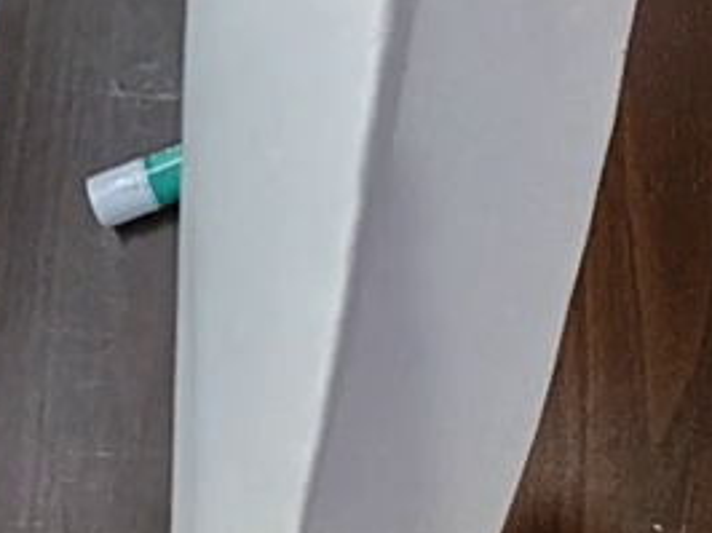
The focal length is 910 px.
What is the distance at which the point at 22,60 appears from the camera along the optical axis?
336 millimetres

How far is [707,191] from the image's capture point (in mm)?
314

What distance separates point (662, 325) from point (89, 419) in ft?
0.668

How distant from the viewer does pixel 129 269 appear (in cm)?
32.1

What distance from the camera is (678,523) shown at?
29.7 cm

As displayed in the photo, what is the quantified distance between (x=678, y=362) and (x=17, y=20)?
285 mm

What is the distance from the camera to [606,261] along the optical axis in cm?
31.2

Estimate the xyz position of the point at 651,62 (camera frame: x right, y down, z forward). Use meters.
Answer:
(0.112, -0.072, 0.322)

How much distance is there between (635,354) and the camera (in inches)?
12.07

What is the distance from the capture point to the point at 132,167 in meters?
0.308

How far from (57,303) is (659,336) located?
21.5cm

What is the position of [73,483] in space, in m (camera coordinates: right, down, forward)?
(-0.098, 0.079, 0.308)

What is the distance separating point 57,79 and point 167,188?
0.072 m

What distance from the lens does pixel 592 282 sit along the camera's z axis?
31.1 cm

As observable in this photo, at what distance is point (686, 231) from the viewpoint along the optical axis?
312mm

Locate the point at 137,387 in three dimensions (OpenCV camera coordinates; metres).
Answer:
(-0.076, 0.043, 0.313)

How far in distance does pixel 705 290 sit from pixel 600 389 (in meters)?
0.051
